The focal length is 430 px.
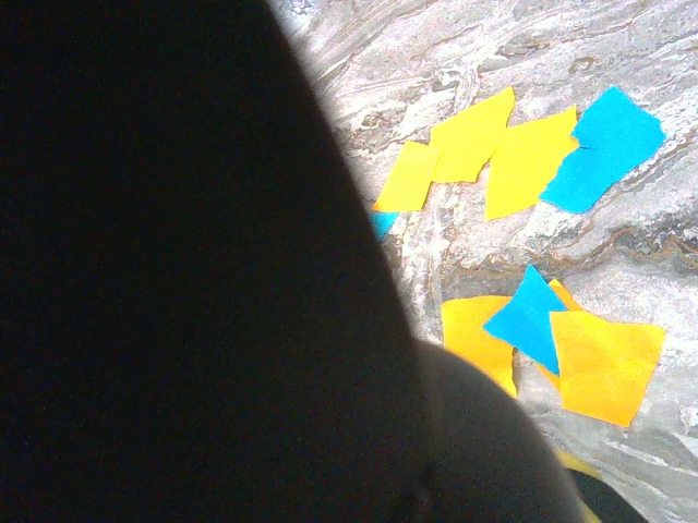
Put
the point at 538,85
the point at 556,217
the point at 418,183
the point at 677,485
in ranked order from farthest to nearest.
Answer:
the point at 418,183 → the point at 538,85 → the point at 556,217 → the point at 677,485

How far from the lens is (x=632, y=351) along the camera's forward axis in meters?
0.212

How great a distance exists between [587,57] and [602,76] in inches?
0.80

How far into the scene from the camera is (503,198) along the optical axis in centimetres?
28.3

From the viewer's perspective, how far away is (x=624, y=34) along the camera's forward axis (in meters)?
0.261

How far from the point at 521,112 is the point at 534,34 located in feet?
0.208

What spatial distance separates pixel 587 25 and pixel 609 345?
210 millimetres

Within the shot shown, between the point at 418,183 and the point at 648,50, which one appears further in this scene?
the point at 418,183

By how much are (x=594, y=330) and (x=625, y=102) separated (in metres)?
0.136

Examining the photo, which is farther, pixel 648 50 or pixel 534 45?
pixel 534 45

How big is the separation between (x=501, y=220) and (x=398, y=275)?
85 mm

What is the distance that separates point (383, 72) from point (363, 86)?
0.079ft

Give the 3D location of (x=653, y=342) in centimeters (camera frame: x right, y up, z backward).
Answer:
(15.0, -4.0, -20.8)

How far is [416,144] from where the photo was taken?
347 mm

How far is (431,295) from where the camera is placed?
0.299m

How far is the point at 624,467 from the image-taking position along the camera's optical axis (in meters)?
0.201

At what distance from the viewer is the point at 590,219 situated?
0.243 meters

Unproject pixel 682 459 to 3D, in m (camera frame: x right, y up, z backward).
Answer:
(0.149, -0.089, -0.190)

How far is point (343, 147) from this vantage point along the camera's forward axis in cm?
40.9

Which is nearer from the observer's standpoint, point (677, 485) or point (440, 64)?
point (677, 485)

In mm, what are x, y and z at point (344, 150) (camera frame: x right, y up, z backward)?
(-6, 106, -407)

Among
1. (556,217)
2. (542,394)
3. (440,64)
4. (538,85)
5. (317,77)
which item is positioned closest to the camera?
(542,394)

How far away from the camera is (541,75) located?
290mm
